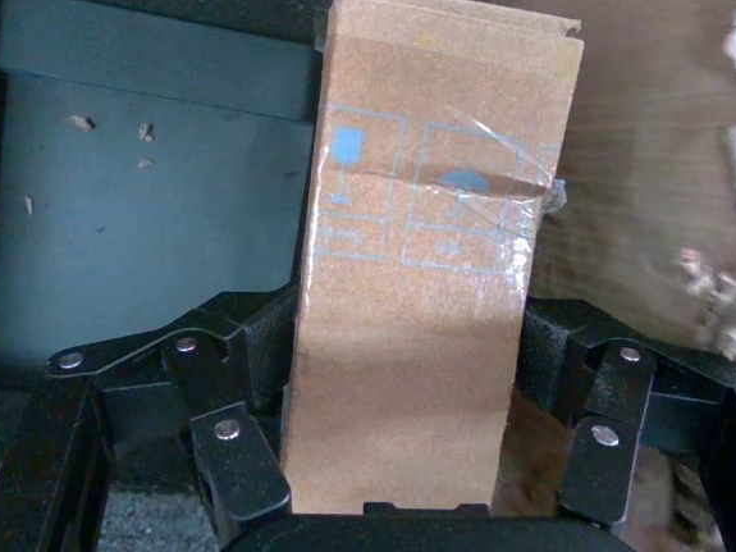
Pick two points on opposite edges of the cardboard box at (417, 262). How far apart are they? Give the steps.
Real size ≈ 5.1 cm
Edge pixels: (305, 241), (528, 283)
Size in pixels = sqrt((528 - 305)^2 + (283 - 241)^2) = 227 px
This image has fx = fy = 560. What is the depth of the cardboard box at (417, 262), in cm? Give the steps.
Depth = focal length * real size / size in pixels = 560 * 5.1 / 227 = 12.6 cm
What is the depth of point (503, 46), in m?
0.116
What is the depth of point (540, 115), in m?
0.119
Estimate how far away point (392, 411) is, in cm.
13.0
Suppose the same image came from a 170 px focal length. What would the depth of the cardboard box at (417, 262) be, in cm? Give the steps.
Depth = focal length * real size / size in pixels = 170 * 5.1 / 227 = 3.8 cm
